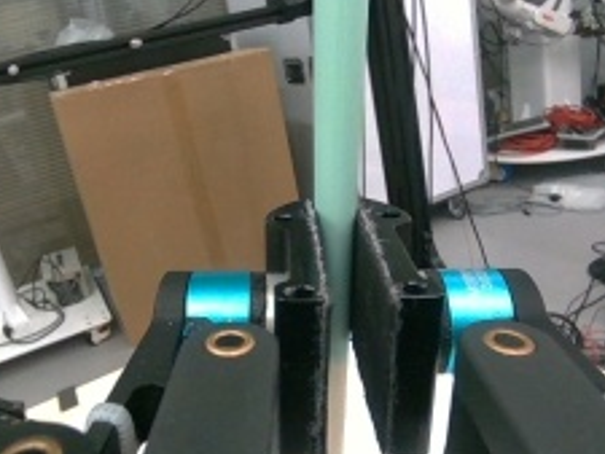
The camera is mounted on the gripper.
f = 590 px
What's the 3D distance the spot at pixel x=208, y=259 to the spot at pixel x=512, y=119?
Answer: approx 1.84 m
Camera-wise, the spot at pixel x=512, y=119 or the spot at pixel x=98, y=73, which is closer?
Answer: The spot at pixel x=98, y=73 is the nearer one.
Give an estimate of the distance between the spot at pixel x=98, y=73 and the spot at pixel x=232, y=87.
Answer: Roughly 0.47 m in a straight line.
